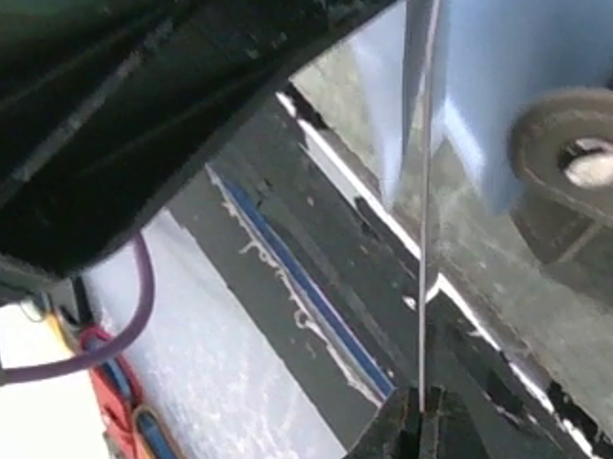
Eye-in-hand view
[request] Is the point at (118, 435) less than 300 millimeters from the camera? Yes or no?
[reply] No
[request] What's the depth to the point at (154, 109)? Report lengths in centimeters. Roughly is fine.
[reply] 13 centimeters
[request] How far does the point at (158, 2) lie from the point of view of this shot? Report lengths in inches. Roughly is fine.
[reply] 5 inches
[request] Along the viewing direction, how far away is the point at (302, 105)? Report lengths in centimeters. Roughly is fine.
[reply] 26 centimeters
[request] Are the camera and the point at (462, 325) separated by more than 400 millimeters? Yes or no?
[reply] No
